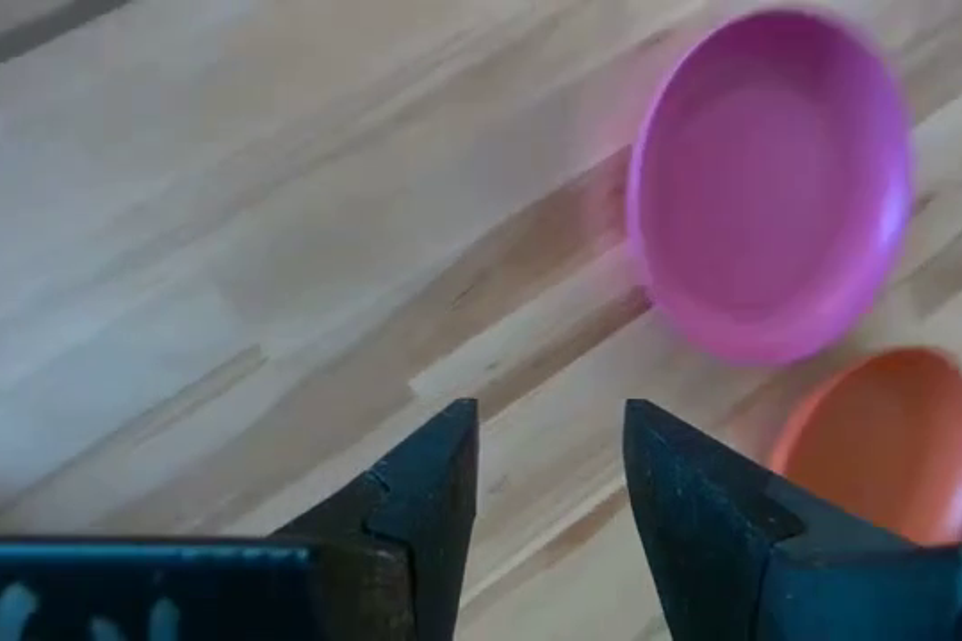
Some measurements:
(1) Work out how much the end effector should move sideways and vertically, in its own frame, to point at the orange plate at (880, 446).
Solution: right by 26.2 cm, down by 17.0 cm
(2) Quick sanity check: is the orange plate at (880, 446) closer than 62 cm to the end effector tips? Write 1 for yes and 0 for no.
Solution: 1
